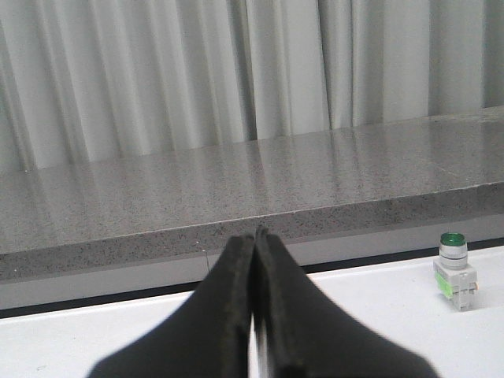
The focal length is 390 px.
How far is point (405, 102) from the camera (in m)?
1.14
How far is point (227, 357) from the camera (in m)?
0.06
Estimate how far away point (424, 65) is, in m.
1.09
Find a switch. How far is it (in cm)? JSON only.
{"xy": [455, 271], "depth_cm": 42.2}
